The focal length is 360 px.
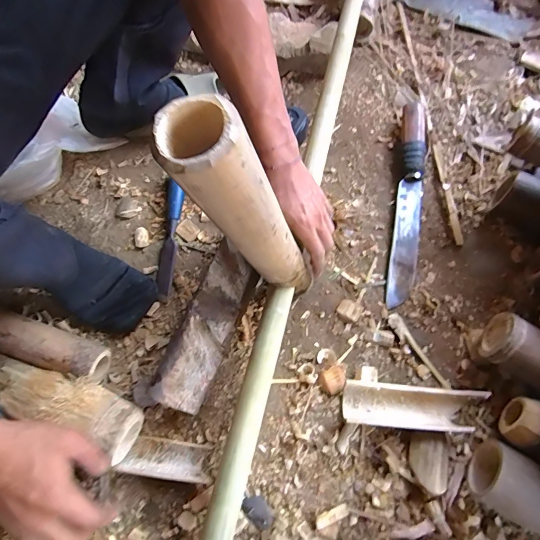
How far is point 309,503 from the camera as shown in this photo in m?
0.454

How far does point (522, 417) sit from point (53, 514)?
504 millimetres

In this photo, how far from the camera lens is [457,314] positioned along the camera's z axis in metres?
0.527

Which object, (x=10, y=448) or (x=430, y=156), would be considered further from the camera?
(x=430, y=156)

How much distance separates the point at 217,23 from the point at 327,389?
438mm

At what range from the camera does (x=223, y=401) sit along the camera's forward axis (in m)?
0.494

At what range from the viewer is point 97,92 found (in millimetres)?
527

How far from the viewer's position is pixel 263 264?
37.7cm

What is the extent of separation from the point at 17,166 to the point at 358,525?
0.647 meters

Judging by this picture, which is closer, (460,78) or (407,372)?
(407,372)

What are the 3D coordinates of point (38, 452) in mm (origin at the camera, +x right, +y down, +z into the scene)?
(-208, 164, 328)

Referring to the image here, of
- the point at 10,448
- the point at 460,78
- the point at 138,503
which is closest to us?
the point at 10,448

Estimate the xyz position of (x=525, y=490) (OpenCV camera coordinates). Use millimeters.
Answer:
(275, 237, 392)

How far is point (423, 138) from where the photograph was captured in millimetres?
590

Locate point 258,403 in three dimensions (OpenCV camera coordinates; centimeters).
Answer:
(-1.4, 15.9, 43.7)

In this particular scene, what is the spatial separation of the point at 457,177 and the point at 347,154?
0.182 meters

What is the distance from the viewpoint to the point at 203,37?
1.210ft

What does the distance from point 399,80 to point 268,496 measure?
702 mm

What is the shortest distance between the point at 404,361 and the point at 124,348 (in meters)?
0.392

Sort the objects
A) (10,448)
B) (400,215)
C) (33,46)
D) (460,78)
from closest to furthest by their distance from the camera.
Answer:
1. (10,448)
2. (33,46)
3. (400,215)
4. (460,78)

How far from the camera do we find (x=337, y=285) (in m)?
0.543

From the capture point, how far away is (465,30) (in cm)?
67.0

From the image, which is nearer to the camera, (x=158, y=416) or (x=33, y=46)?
(x=33, y=46)
